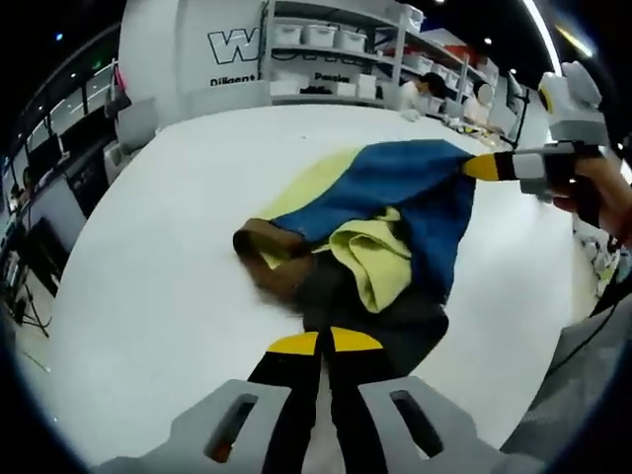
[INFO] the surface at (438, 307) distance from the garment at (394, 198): 96 mm
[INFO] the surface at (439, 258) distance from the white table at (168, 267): 235 mm
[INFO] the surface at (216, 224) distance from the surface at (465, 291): 255 mm
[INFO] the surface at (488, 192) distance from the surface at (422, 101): 1545 mm
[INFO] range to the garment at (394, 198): 169 mm
